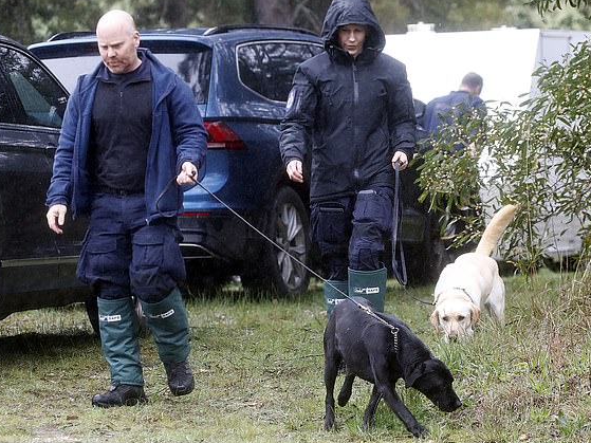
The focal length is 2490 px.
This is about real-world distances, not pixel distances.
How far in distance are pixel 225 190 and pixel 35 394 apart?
5.00 metres

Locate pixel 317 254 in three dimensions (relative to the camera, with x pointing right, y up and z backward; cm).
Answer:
(18, -27, -2052)

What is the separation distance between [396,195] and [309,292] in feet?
26.8

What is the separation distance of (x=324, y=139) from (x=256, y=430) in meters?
3.28

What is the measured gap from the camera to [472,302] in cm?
1408

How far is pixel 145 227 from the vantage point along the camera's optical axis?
11902 mm

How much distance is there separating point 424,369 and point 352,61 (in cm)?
372

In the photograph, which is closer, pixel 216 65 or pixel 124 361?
pixel 124 361

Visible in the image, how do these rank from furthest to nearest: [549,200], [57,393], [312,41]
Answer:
[312,41] → [549,200] → [57,393]

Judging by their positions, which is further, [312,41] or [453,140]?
[312,41]

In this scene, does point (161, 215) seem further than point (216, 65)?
No

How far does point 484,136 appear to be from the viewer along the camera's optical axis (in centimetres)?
1604

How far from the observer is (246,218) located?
18080 mm

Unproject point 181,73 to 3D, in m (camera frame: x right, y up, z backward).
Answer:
(-0.82, 1.07, -17.89)

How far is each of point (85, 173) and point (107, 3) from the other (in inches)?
1016

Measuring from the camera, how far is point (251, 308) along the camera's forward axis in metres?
18.8

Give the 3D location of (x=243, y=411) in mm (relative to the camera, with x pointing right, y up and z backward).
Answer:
(-247, -909, -11870)

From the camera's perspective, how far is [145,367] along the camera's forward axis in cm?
1446

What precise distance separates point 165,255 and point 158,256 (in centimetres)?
5

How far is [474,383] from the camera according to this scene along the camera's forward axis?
11.5 metres

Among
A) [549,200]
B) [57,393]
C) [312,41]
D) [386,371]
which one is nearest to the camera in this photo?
[386,371]

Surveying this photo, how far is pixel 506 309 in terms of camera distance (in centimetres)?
1614

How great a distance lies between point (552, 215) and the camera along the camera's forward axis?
1575 centimetres
